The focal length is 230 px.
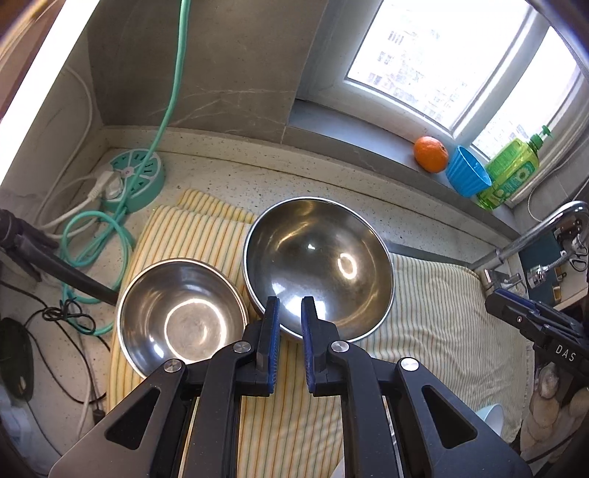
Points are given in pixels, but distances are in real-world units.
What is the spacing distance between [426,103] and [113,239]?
0.630 m

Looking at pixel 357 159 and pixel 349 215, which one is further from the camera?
pixel 357 159

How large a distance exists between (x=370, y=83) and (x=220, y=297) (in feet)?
1.500

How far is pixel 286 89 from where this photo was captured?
0.258 metres

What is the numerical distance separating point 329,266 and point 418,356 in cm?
18.0

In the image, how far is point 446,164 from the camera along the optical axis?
0.334m

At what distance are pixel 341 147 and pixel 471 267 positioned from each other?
1.196ft

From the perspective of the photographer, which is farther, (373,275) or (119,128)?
(119,128)

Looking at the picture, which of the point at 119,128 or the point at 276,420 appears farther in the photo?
the point at 119,128

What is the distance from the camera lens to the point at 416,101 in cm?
35.7

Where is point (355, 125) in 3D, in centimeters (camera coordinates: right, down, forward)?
(12.2, -22.4, 37.0)

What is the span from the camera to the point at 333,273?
0.755ft

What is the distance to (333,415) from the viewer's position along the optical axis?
190 millimetres

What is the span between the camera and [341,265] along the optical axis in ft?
0.765

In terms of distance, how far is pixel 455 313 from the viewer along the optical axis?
0.960 feet

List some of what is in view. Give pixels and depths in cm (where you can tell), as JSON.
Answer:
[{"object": "round green power strip", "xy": [136, 180]}, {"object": "yellow striped cloth", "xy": [442, 313], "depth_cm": 28.7}]

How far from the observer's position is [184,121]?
0.993ft

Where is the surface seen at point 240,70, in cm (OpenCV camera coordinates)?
(-6.6, -23.3, 23.1)
